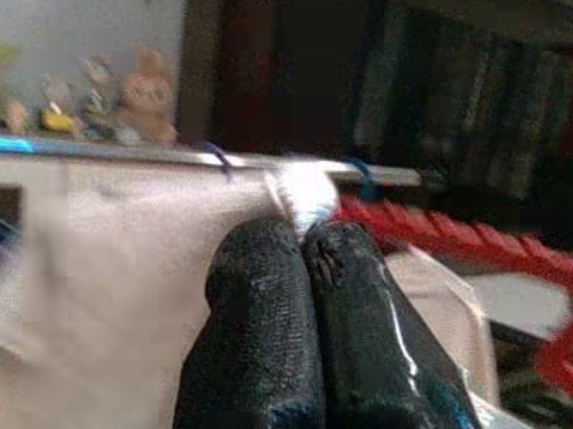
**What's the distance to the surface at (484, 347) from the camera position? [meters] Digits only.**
0.721

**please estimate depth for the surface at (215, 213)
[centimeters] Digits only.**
10.6

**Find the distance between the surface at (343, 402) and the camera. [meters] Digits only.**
0.061

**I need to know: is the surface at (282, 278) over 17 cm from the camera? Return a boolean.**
False

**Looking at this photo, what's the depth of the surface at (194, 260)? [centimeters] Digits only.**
10.7

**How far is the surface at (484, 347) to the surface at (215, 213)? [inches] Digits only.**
27.0

